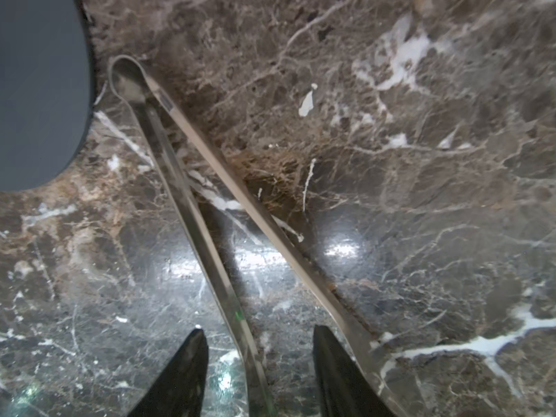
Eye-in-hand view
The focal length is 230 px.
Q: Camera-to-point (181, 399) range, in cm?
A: 6 cm.
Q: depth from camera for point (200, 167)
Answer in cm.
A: 13 cm.
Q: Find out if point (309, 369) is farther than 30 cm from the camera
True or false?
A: False.
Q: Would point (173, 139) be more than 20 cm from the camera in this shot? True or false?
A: False.
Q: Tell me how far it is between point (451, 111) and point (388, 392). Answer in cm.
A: 16 cm.
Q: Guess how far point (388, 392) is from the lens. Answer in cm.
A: 16 cm.
